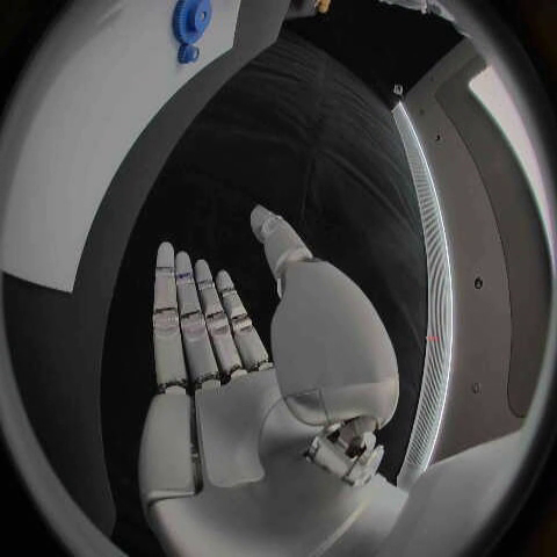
**Question:** Need depth of the surface at (x=327, y=154) from the camera. No need to be exact.
**Answer:** 0.83 m

**Question:** For the surface at (x=334, y=117) and the surface at (x=207, y=151), how much farther from the camera is the first? No need to be exact.
**Answer:** 0.35 m

**Question:** Would the surface at (x=331, y=181) be more than 1.6 m from the camera in this shot? True or false?
**Answer:** false

**Question:** For this image, determine the depth of the surface at (x=225, y=226). No need to be exact.
**Answer:** 0.59 m

**Question:** Check whether the distance from the camera to the surface at (x=396, y=170) is below 0.8 m. True or false?
**Answer:** false

**Question:** How far away does the surface at (x=376, y=298) sit from the point where this was shot? No need to be exact.
**Answer:** 0.75 m

